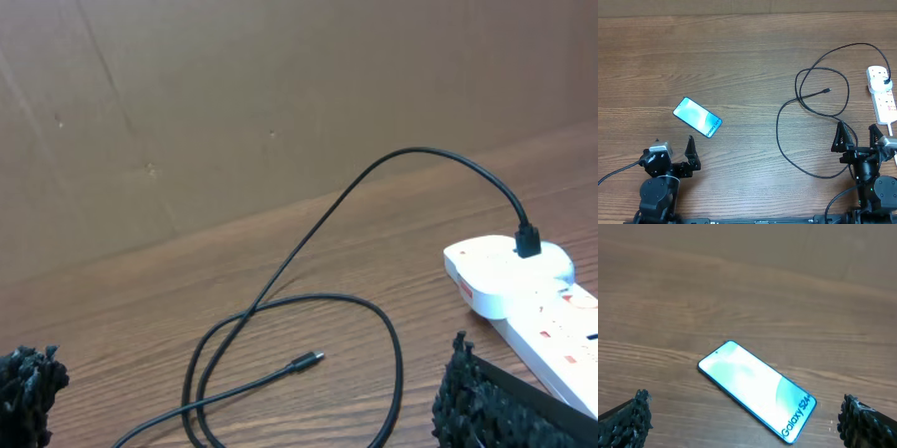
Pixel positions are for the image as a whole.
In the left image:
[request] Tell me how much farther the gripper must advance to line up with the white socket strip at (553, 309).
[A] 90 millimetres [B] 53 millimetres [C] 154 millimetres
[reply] C
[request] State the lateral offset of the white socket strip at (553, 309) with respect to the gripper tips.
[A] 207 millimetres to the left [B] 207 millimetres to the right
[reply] B
